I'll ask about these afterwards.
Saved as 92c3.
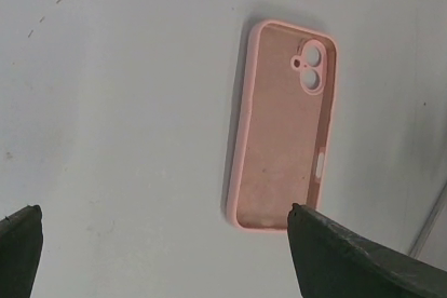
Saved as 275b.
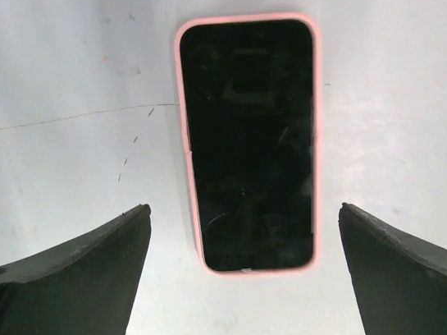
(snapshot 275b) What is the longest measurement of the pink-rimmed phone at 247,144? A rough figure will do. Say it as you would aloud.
one hundred fifty millimetres
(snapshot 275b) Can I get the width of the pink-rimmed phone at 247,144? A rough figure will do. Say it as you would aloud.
seventy-seven millimetres
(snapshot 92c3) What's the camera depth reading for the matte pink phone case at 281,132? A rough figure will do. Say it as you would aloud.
three hundred thirteen millimetres
